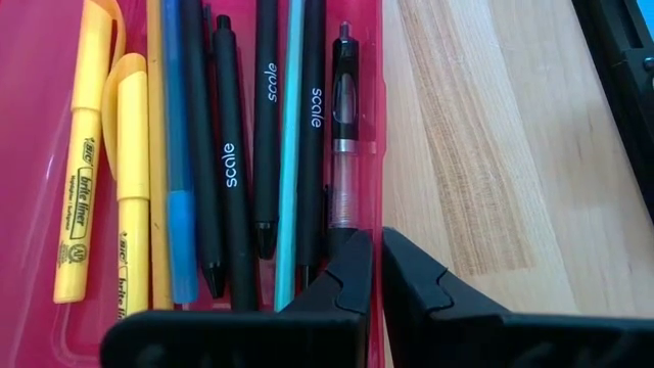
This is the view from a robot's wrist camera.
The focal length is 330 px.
depth to the spot at (61, 62) (centimeters): 14
the spot at (173, 42) camera range (centimeters): 13
nearer item, the spot at (453, 82) vs the spot at (142, 85): spot at (142, 85)
viewer distance to the spot at (451, 218) (centimeters): 14
depth reading for the spot at (494, 267) (centimeters): 13
camera depth of the spot at (309, 85) (centimeters): 12
